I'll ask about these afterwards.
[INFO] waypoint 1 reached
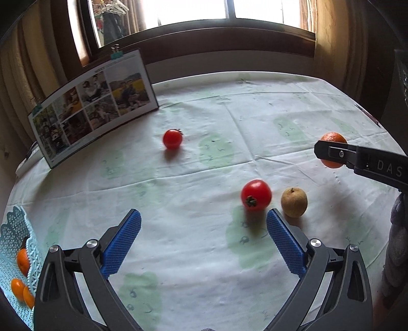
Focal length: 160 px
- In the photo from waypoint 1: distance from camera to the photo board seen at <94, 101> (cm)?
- 23.7cm.
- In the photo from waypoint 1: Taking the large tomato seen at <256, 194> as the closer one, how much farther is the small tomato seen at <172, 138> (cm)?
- 7.4cm.
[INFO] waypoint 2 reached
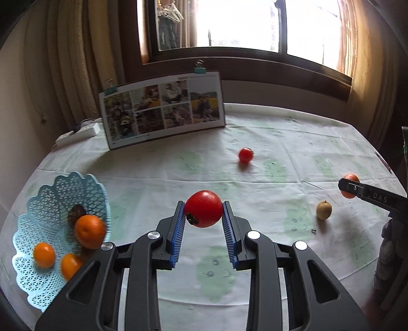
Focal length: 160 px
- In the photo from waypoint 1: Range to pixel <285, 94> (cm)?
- 29.8cm.
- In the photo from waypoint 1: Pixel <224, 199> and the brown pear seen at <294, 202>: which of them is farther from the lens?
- Pixel <224, 199>.
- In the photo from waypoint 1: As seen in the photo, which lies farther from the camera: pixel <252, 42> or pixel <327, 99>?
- Pixel <252, 42>.
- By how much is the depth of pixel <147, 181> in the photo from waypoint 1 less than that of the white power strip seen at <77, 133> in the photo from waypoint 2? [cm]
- 20.2cm.
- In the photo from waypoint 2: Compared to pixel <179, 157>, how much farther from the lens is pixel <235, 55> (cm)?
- 34.7cm.
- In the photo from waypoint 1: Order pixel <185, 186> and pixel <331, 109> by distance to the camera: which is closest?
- Pixel <185, 186>.
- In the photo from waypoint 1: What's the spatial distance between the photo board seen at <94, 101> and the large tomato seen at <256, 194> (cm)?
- 32.1cm.
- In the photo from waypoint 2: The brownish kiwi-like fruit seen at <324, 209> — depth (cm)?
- 16.3cm.
